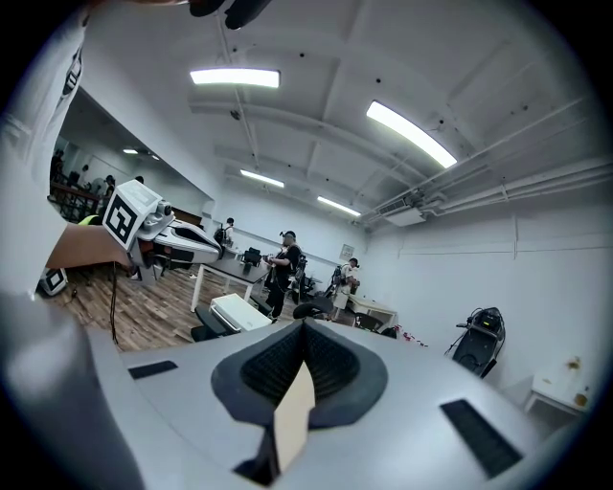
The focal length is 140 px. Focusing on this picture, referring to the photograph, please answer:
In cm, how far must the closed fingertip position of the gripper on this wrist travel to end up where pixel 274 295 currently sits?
221.7

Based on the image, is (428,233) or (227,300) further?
(428,233)

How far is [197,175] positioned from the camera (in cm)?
293.4

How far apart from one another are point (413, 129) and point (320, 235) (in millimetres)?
3726

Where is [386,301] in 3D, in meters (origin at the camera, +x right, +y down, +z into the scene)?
(1.884, 1.306, 3.074)

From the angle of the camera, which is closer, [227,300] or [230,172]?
[227,300]

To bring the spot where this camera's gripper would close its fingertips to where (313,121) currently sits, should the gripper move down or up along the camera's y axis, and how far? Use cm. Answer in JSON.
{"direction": "up", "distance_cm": 203.6}

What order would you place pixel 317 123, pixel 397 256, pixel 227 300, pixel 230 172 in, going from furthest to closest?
pixel 230 172, pixel 397 256, pixel 317 123, pixel 227 300

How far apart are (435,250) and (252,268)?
135.19 inches

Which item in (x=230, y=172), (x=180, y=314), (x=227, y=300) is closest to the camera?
(x=227, y=300)

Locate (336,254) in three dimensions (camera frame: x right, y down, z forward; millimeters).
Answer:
(963, 231, 4659)

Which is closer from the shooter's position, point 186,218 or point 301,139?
point 301,139

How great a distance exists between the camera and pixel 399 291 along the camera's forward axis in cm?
280.1

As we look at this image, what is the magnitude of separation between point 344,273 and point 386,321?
1434 mm

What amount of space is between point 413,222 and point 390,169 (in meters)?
1.328

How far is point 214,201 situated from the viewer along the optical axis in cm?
400.6

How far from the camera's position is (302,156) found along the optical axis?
289.8 centimetres

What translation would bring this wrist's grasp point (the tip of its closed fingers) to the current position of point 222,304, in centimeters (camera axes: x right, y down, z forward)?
(-59.8, 36.2, 80.8)

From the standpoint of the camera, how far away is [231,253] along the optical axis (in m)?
3.988

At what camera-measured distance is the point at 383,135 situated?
1.834m

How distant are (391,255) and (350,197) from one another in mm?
1871

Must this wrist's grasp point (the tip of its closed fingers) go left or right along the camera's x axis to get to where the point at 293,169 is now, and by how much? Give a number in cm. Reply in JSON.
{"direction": "left", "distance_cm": 33.8}

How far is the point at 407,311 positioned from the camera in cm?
240.1

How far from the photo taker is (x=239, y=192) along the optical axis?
4269 millimetres

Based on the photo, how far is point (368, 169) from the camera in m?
2.664

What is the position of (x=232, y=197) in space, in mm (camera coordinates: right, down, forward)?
(-2411, -1596, 4237)

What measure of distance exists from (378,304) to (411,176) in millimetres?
2837
